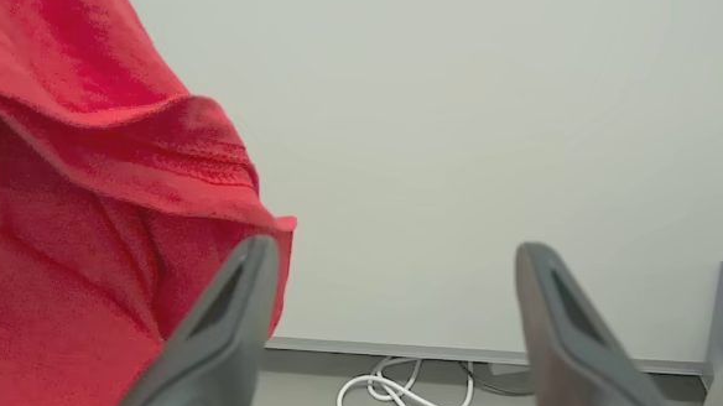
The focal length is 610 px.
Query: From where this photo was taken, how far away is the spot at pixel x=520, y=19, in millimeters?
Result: 636 mm
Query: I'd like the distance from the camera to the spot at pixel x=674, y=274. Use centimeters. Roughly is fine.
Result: 70 cm
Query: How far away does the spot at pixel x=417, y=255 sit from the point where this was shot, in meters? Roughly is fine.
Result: 0.78 m
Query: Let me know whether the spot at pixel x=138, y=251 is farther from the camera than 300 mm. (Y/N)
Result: N
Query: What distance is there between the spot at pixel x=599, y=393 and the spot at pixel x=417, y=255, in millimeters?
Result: 710 mm
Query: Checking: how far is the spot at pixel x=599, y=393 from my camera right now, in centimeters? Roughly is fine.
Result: 7 cm
